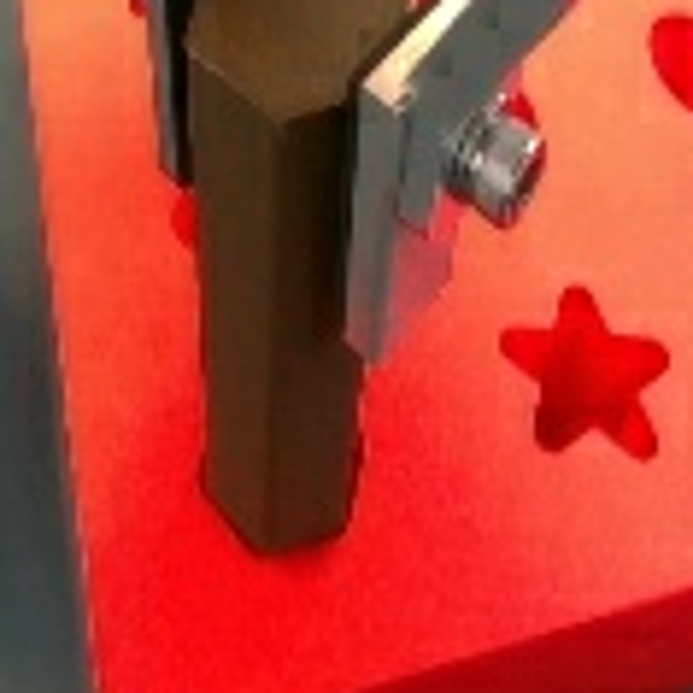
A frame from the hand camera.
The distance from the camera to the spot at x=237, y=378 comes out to 158 millimeters.
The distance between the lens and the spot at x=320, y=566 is 187 millimeters.
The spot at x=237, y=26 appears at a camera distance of 127 millimeters.
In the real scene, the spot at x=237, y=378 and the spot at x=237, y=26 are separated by 49 millimeters, point to point.
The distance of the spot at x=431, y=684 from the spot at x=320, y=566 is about 28 millimeters.
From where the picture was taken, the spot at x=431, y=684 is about 184 millimeters away.
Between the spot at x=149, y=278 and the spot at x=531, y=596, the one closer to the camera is the spot at x=531, y=596.
